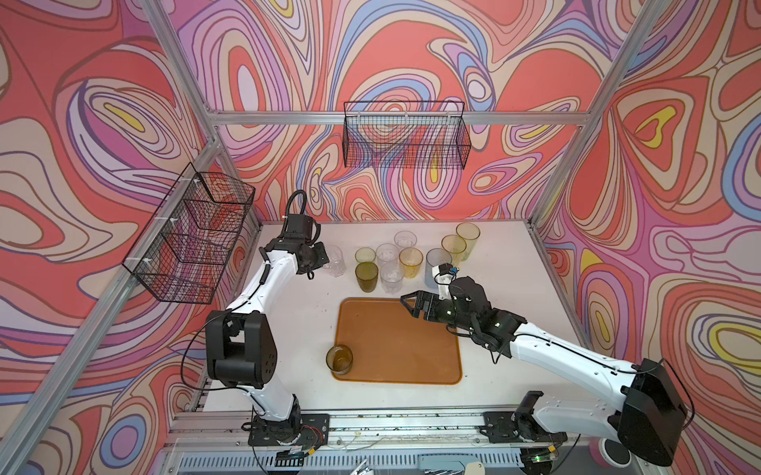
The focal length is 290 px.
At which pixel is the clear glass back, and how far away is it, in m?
(404, 239), 1.125 m
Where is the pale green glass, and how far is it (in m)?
(362, 255), 1.038 m
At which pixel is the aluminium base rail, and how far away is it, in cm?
(215, 430), 76.7 cm
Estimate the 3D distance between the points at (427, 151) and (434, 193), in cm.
19.5
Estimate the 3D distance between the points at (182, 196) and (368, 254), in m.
0.568
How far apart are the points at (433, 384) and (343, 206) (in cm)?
75.0
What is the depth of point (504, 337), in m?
0.556
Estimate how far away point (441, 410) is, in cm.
78.4
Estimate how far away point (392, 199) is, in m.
1.196
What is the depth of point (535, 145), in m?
1.013
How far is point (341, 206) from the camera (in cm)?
121.1
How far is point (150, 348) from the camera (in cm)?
70.6
